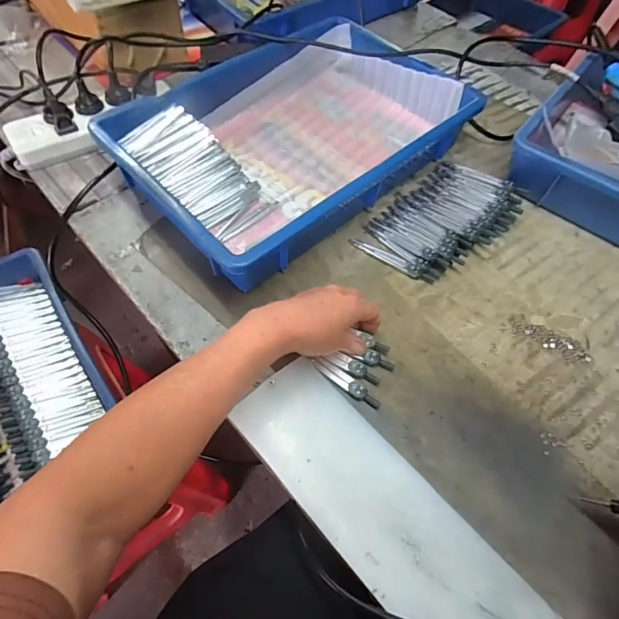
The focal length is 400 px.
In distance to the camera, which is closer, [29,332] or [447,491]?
[447,491]

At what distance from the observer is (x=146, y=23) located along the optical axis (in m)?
0.582

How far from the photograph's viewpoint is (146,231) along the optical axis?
48.3 centimetres

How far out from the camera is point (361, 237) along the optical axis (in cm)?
49.6

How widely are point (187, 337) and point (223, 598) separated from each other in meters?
0.249

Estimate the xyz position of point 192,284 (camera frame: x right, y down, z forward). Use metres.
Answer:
(-0.130, -0.028, 0.445)

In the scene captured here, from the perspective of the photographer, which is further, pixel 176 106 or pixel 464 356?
pixel 176 106

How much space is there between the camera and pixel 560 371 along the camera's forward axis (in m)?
0.417

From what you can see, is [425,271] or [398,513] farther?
[425,271]

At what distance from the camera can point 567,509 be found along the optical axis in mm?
348

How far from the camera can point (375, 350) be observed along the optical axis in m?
0.408

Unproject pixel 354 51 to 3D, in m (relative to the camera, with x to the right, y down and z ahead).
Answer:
(0.068, -0.392, 0.605)

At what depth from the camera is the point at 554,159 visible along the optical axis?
47.0 centimetres

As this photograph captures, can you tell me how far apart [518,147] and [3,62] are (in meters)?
0.767

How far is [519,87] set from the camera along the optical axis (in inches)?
25.87

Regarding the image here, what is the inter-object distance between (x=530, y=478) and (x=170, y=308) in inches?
15.36

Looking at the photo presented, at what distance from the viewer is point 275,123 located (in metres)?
0.580

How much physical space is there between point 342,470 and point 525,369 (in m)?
0.222

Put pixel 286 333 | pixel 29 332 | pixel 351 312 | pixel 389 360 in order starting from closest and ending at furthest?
pixel 286 333 → pixel 351 312 → pixel 389 360 → pixel 29 332

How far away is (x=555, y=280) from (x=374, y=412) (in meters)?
0.282

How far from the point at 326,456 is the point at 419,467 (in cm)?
8.5

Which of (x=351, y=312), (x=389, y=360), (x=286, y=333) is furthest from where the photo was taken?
(x=389, y=360)

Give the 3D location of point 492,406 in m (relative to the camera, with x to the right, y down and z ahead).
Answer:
(0.182, 0.096, 0.395)
